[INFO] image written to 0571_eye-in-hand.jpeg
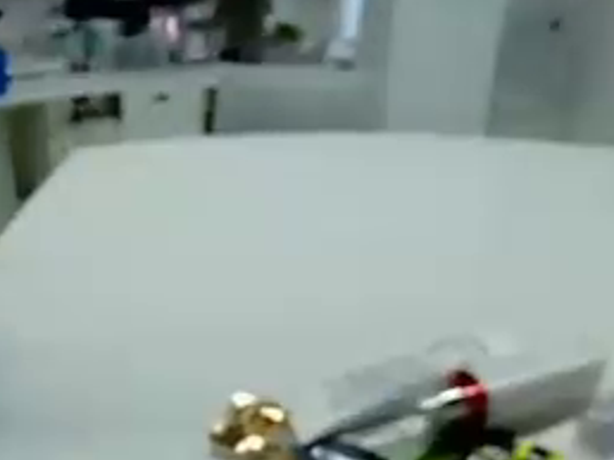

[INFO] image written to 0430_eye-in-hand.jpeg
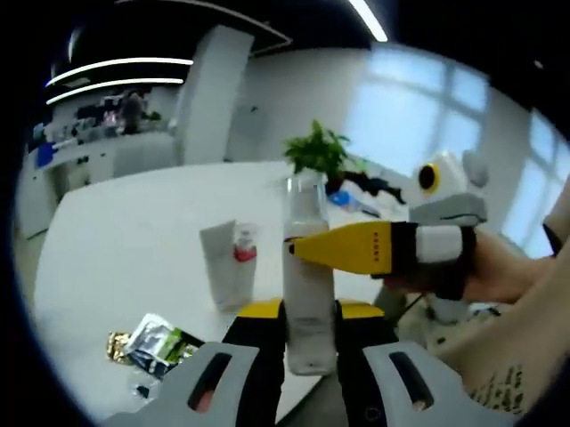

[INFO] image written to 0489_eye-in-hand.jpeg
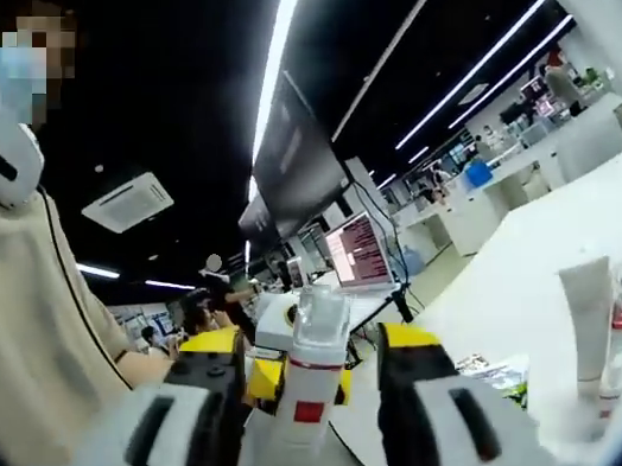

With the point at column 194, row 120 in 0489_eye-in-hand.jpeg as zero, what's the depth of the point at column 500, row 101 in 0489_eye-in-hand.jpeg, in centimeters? approximately 126 cm
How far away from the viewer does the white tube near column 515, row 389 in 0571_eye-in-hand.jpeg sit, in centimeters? approximately 30 cm
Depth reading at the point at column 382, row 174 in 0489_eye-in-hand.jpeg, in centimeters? approximately 542 cm
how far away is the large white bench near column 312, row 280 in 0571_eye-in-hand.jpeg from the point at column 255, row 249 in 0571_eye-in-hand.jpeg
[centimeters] approximately 10 cm
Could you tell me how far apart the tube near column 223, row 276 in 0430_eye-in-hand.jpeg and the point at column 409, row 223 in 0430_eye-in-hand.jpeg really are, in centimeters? approximately 27 cm
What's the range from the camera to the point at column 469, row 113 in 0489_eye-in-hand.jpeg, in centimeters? approximately 413 cm
